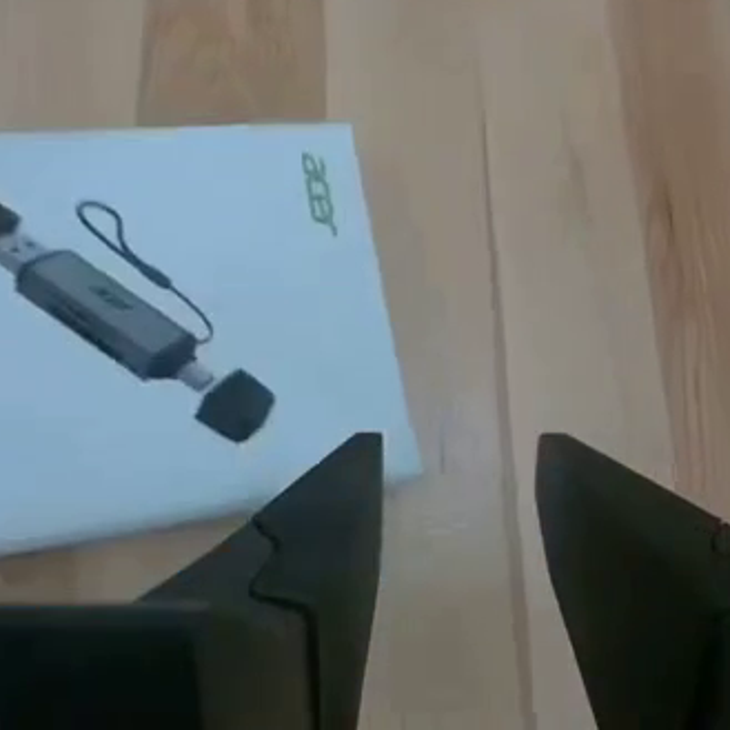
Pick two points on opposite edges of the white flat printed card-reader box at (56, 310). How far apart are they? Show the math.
Physical size ≈ 8.4 cm
Opposite edges: (30, 134), (90, 538)
Size in pixels = √((90 − 30)² + (538 − 134)²) = 408 px
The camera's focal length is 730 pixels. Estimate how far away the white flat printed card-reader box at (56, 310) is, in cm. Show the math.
Depth = focal length × physical size ÷ size in pixels = 730 × 8.4 ÷ 408 = 15.0 cm
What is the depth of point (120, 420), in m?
0.140
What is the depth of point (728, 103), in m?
0.220
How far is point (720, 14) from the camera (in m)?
0.230
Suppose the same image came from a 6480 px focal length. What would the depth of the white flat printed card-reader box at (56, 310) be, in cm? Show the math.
Depth = focal length × physical size ÷ size in pixels = 6480 × 8.4 ÷ 408 = 133.4 cm
